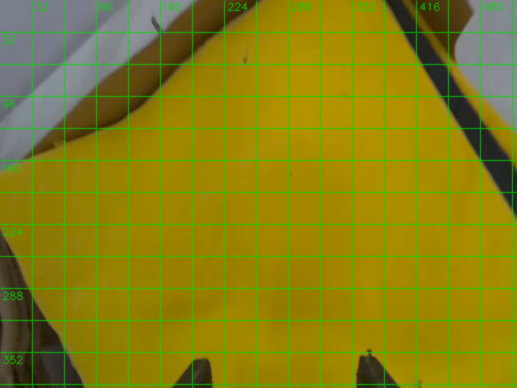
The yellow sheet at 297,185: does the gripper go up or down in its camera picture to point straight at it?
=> up
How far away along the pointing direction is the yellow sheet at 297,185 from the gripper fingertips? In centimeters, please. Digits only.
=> 6.6
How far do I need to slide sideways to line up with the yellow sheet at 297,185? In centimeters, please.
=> right by 1.0
